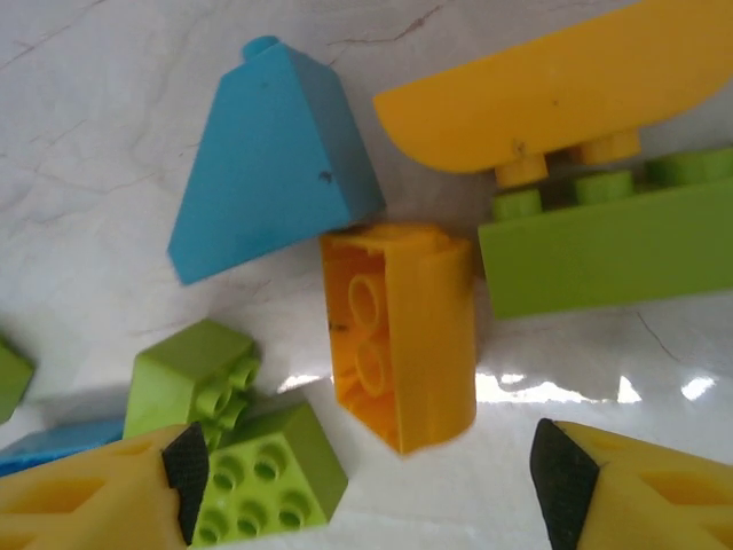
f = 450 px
**Question:** From this vantage point, how far off is the surface at (288, 149)? Report lengths in inches.
**Answer:** 3.7

**Question:** From this vantage point, how far off is the table at (92, 115)? Report lengths in inches.
**Answer:** 5.6

**Question:** From this vantage point, how far off is the orange brick at (402, 332)? Report lengths in inches.
**Answer:** 3.6

**Question:** From this vantage point, how far off is the surface at (118, 44)? Report lengths in inches.
**Answer:** 5.3

